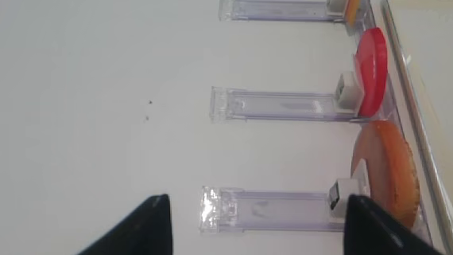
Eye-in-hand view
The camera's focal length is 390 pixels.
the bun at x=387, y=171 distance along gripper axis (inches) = 5
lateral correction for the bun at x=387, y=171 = right
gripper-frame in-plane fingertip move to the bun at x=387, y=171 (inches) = 3 right / 2 down
